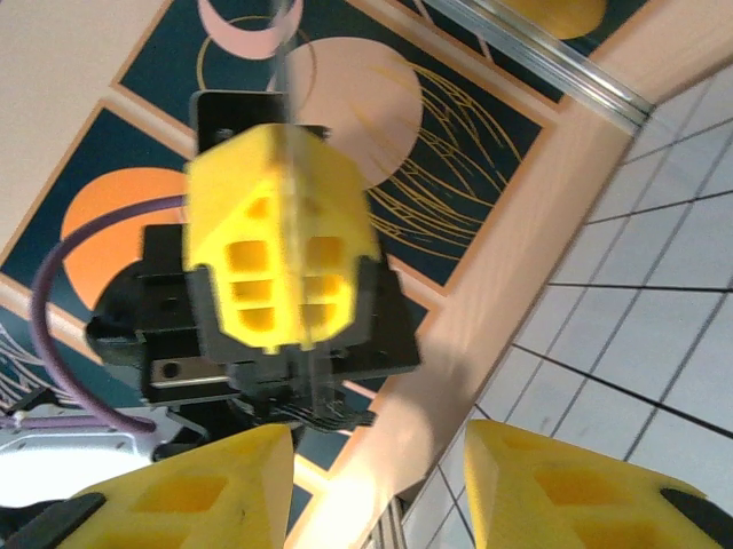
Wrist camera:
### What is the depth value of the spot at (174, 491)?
7.1 centimetres.

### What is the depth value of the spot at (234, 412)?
26.0 centimetres.

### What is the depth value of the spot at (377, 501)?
72.3 centimetres.

